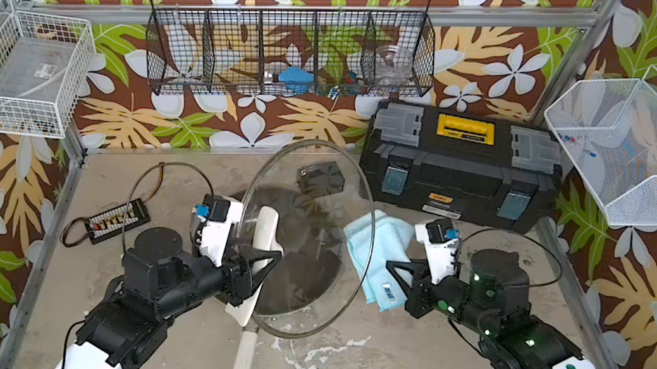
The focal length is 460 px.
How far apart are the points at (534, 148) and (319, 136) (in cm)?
50.9
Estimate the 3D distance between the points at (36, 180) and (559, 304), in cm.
117.9
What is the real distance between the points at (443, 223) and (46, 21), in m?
0.847
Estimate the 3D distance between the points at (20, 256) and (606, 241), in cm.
123.8
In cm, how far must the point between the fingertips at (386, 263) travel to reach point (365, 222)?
7.8
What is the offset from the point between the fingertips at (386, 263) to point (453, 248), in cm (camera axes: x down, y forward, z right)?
-3.8, -10.8, 7.1
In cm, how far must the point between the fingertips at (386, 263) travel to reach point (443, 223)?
13.6
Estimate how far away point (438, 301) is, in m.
0.680
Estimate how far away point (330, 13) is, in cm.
93.4
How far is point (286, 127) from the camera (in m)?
1.221
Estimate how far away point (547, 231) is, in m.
1.136
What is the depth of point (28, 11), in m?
0.929
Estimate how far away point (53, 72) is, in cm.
87.6
